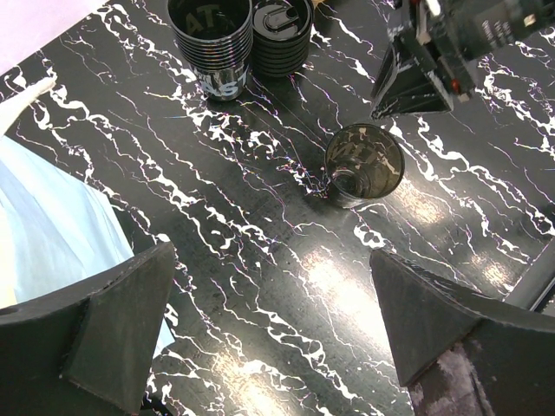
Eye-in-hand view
<question>how far away is the table at 259,251 from the camera in this shot</question>
<answer>43.5 cm</answer>
<question>Range to the spot at pixel 303,242?</question>
<answer>44.0 cm</answer>
<question>How far is the spot at pixel 303,242 located from the table at 259,251?</question>
<answer>5.7 cm</answer>
<question>Is the spot at pixel 316,88 nearer than 30 cm to the camera or not? Return a boolean.</question>
<answer>false</answer>
<question>Is the spot at pixel 166,141 more than 110 cm from where the picture was taken? Return a boolean.</question>
<answer>false</answer>
<question>distance from camera to the spot at pixel 328,59?</question>
<answer>50.3 cm</answer>
